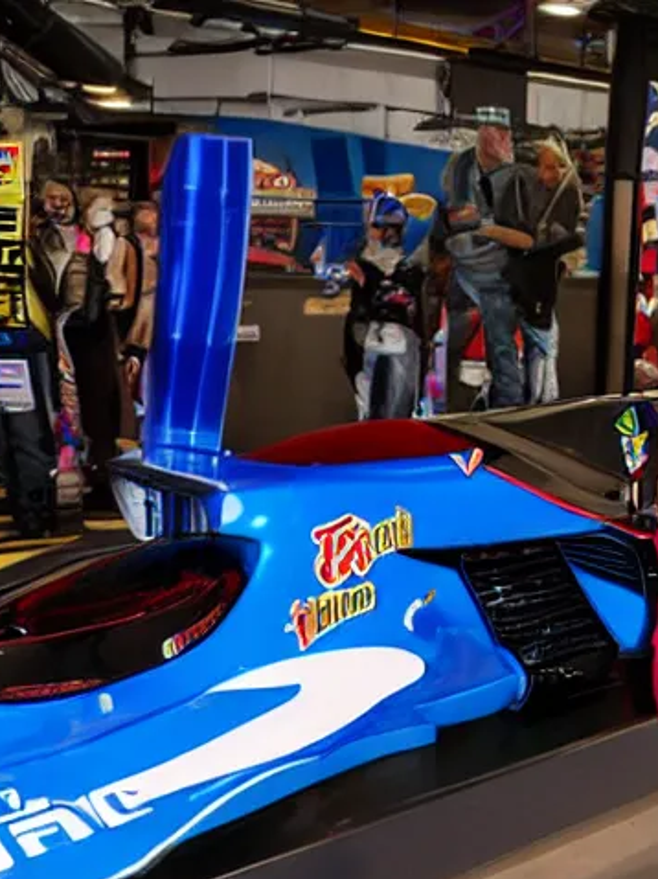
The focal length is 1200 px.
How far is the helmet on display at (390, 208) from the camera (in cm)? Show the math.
Opposite edges: (369, 214), (408, 214)
Physical span ≈ 19.0 cm
Span in pixels = 408 - 369 = 39 px
Distance from the camera = focal length · physical span / span in pixels = 1200 · 19.0 / 39 = 584.6 cm
